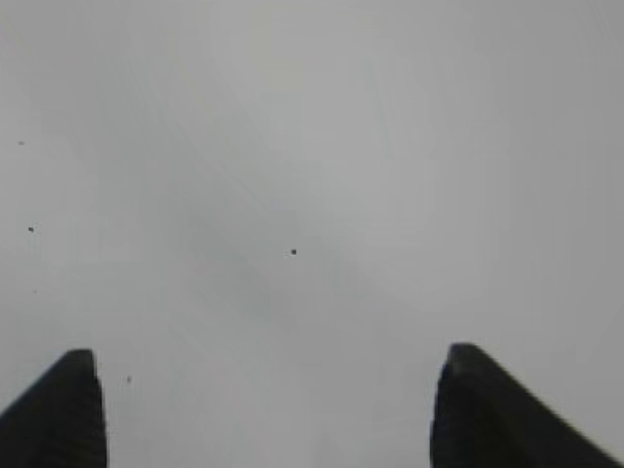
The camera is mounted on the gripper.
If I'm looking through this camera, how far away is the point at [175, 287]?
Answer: about 12.1in
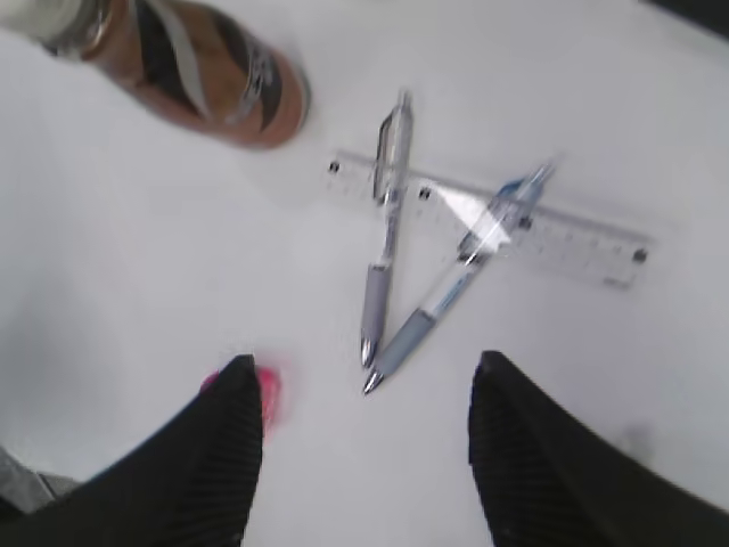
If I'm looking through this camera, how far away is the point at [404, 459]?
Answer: about 11.3in
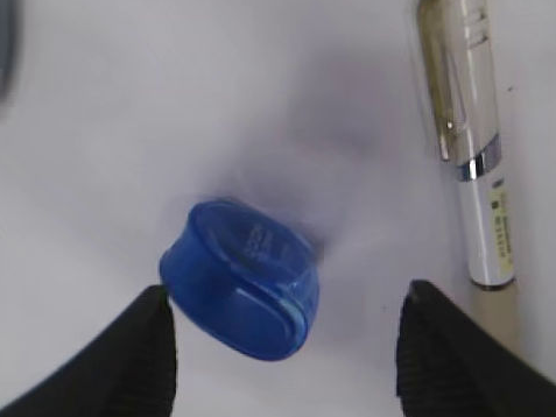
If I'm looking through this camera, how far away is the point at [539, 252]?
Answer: about 6.3in
